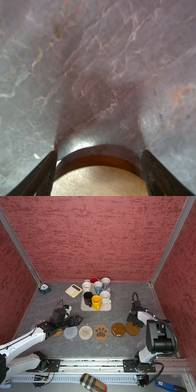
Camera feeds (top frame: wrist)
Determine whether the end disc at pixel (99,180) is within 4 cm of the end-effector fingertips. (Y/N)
Y
